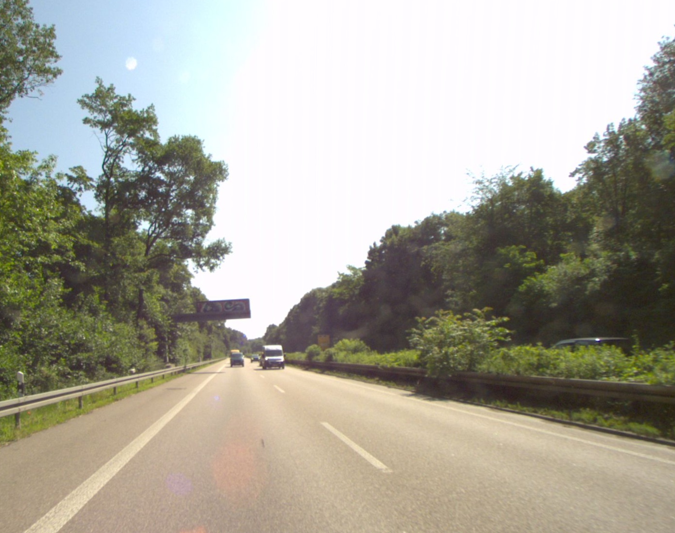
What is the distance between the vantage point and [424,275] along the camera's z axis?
2808 inches

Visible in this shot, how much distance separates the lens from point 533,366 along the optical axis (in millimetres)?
12266

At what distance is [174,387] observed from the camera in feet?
69.6

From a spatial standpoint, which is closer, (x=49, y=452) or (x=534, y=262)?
(x=49, y=452)

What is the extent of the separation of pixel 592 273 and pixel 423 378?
21.5 m

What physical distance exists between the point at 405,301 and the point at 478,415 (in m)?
60.5

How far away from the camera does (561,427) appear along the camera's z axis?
9.74 metres

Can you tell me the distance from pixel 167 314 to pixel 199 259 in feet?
22.9

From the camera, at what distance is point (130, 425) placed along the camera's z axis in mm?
9378

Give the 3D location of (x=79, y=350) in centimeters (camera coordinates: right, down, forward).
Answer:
(-1121, 342, 1705)

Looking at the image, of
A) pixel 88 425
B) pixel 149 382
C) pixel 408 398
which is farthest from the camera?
pixel 149 382

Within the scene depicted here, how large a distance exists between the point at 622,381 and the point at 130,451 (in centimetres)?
999

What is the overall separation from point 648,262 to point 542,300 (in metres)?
8.77

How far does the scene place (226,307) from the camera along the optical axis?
146ft

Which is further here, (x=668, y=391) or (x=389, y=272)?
(x=389, y=272)

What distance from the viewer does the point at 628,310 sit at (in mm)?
31637

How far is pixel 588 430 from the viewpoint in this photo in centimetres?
912

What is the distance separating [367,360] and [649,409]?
1971 centimetres

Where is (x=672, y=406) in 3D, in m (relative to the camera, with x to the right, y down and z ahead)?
(5.24, 2.37, 8.29)

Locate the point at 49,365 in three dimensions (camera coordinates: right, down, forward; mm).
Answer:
(-10811, 3505, 14446)

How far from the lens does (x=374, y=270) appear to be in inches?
3045

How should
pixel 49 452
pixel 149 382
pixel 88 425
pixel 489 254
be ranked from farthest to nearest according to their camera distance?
pixel 489 254 > pixel 149 382 > pixel 88 425 > pixel 49 452

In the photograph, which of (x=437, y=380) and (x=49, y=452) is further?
(x=437, y=380)
